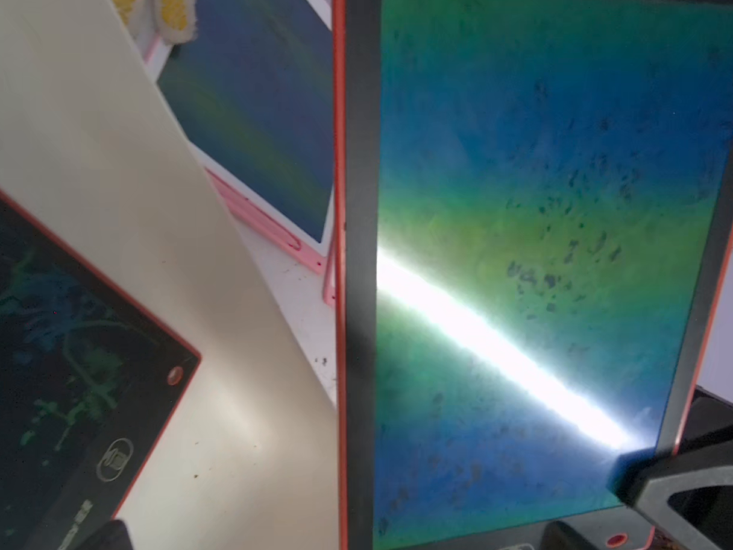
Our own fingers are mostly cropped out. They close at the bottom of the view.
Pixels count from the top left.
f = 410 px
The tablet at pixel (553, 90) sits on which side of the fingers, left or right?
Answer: Right.
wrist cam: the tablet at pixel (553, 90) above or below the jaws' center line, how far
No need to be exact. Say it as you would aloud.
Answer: Three inches up.
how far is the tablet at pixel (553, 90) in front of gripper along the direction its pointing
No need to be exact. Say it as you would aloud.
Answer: Three inches.
